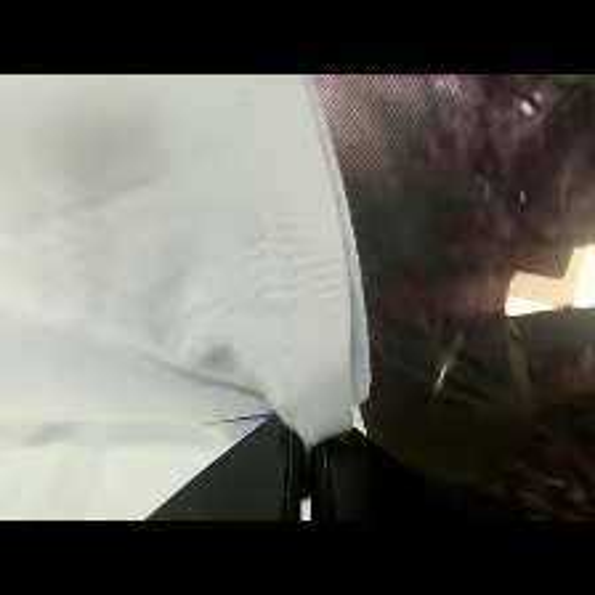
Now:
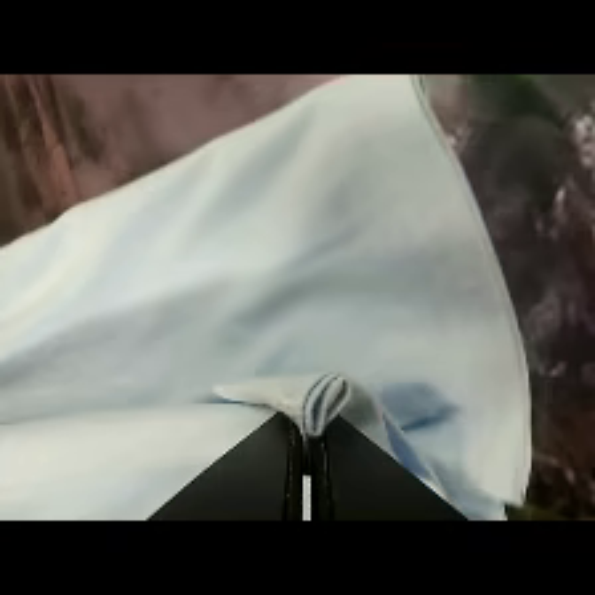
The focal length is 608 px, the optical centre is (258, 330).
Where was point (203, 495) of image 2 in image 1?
on the gripper
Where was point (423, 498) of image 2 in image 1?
on the gripper
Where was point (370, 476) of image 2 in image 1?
on the gripper
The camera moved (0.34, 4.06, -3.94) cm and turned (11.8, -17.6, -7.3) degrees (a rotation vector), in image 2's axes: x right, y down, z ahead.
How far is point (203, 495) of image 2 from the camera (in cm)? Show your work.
In image 1: it moves with the camera, so can't triangulate
Depth ≈ 10.7 cm
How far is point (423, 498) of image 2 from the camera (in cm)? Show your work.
In image 1: it moves with the camera, so can't triangulate
Depth ≈ 10.6 cm
